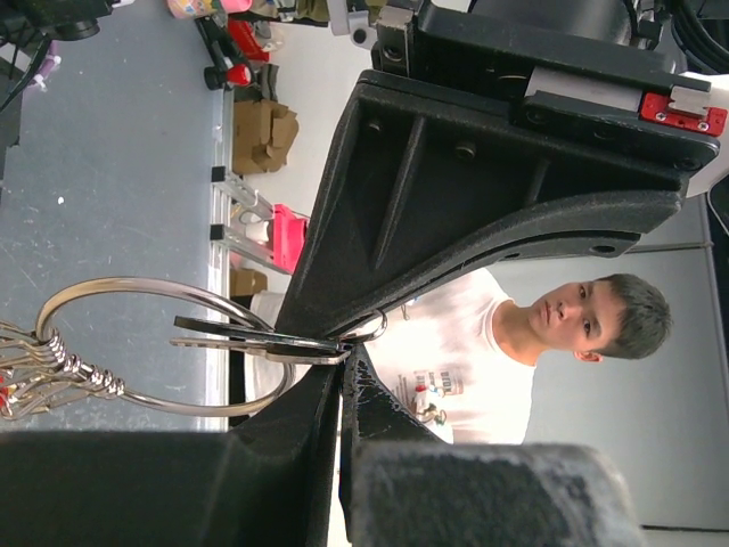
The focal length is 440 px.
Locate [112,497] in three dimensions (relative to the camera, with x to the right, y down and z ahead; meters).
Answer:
(-0.017, 0.015, 0.030)

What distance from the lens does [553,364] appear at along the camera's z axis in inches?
106.20

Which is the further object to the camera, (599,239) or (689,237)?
(689,237)

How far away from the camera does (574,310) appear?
3.110 ft

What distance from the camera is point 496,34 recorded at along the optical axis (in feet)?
0.400

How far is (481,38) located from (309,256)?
0.081 m

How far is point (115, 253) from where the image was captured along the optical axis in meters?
0.553

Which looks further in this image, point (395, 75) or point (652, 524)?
point (652, 524)

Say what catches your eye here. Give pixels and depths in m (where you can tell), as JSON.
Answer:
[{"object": "flat key", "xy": [246, 336], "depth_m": 0.125}, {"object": "large silvery keyring", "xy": [161, 293]}]

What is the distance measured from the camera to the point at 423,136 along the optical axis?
137 mm

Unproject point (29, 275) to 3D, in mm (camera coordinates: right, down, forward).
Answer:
(-335, -2, 430)

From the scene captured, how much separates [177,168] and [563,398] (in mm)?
2603

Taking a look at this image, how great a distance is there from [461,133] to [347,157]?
0.037 m

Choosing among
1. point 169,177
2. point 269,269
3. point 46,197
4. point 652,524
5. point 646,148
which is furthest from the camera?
point 652,524

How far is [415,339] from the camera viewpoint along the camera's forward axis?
3.548 feet

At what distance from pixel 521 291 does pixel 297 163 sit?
1614mm

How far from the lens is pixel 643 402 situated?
2.584m

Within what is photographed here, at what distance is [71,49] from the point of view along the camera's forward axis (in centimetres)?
49.8
